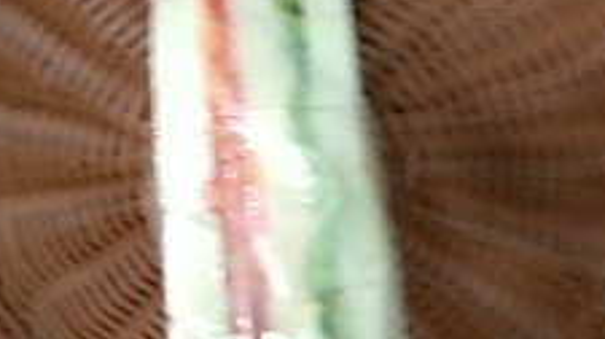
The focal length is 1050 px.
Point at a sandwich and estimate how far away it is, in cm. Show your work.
Position in the image: (275, 219)
Edge pixels: (156, 222), (387, 206)
Apparent size = sqrt((387 - 156)^2 + (222 - 206)^2) = 232 px
True size: about 5.4 cm
Distance = focal length * true size / apparent size = 1050 * 5.4 / 232 = 24.4 cm
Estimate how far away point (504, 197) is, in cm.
31.4
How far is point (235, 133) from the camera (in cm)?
25.3
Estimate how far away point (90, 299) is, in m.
0.334
